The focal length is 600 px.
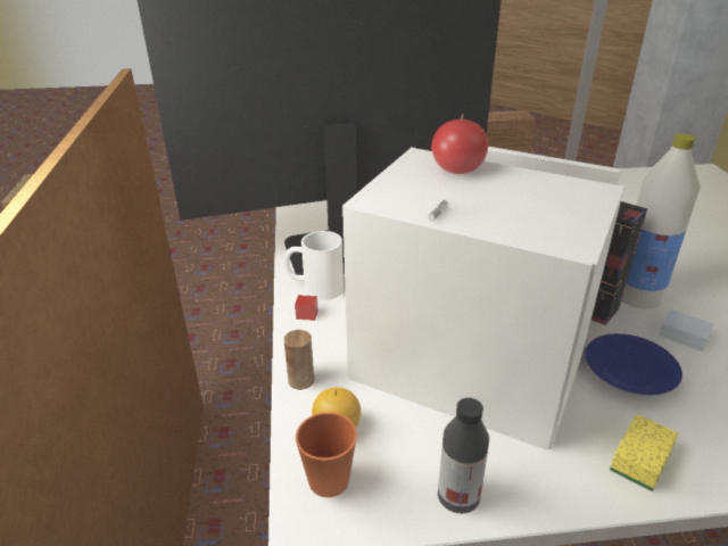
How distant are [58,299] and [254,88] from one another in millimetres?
469

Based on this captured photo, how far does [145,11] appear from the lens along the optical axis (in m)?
0.934

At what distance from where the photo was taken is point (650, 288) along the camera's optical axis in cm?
107.8

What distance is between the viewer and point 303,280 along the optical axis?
1.148 meters

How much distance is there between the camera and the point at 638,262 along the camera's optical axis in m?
1.064

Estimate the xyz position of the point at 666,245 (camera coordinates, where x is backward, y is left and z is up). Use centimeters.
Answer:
(-102.8, -51.4, 4.7)

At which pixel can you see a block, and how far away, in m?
(306, 307), 1.066 m

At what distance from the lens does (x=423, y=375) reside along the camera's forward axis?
87.3cm

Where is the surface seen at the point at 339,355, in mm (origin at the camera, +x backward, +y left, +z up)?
(-1002, 41, -137)

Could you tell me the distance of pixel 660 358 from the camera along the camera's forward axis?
0.973 meters

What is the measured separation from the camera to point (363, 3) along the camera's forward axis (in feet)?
3.347

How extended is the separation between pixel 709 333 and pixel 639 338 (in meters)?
0.112

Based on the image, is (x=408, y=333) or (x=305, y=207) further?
(x=305, y=207)

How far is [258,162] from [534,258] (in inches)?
23.74

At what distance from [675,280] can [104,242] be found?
1.086 metres

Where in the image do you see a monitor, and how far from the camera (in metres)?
(308, 94), 1.076 metres

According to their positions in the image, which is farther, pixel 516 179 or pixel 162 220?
pixel 162 220

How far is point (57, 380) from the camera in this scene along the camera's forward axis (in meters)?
0.864

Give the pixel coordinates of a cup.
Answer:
(324, 444)

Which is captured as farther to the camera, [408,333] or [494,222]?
[408,333]

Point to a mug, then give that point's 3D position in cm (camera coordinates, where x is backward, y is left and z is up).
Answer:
(320, 264), at (-108.7, 7.9, 1.5)
